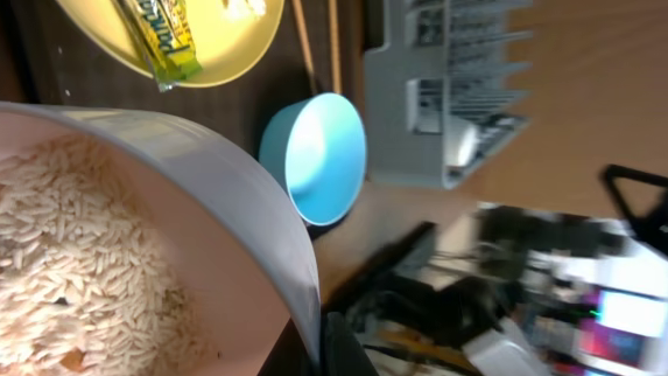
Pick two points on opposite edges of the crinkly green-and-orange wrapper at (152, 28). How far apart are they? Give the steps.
True size ≈ 3.9 cm
Edges: (134, 39), (186, 11)
Size in pixels = √((186 - 134)² + (39 - 11)²) = 59 px
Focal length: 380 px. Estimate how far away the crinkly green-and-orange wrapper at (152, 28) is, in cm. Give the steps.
Depth = focal length × true size / size in pixels = 380 × 3.9 / 59 = 25.1 cm
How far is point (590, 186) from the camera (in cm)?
81.2
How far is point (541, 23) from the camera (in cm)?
77.0
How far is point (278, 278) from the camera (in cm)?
7.8
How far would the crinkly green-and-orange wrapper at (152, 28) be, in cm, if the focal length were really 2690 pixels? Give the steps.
Depth = focal length × true size / size in pixels = 2690 × 3.9 / 59 = 177.8 cm
